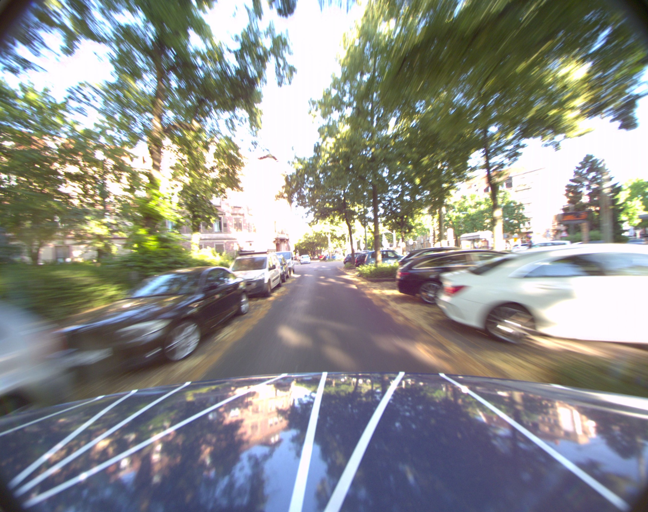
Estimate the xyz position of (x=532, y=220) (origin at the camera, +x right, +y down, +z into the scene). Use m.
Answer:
(51.25, -9.48, 56.36)

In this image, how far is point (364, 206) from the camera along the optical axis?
72.7ft

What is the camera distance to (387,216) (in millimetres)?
24766

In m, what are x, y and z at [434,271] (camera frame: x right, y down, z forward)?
(3.02, 0.37, 6.32)

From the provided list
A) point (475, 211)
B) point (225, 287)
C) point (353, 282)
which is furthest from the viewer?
point (475, 211)

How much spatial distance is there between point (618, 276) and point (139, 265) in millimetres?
11209

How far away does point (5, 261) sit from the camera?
17.0ft

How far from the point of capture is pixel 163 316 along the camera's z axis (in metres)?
3.45

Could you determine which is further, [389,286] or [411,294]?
[389,286]

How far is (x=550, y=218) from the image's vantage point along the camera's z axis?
5521 cm

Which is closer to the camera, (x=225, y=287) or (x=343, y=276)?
(x=225, y=287)

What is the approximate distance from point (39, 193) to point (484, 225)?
67275 millimetres

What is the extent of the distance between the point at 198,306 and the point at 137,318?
92cm

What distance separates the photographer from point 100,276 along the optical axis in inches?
241

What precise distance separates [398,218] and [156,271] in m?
19.4

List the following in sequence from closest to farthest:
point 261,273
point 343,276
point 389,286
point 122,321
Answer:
point 122,321, point 261,273, point 389,286, point 343,276

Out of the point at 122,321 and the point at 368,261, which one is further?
the point at 368,261

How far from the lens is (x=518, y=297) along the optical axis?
3.35m

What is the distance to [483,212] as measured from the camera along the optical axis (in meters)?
50.3

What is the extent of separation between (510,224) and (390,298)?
2294 inches

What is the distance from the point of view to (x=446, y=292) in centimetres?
415

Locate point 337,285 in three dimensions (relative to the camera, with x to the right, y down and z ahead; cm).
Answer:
(63, 133, 1143)

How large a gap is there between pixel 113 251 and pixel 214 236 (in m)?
18.4
